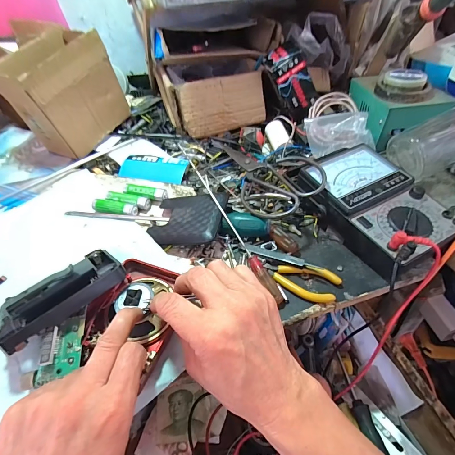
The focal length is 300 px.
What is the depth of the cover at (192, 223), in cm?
38.2
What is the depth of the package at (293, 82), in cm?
48.1
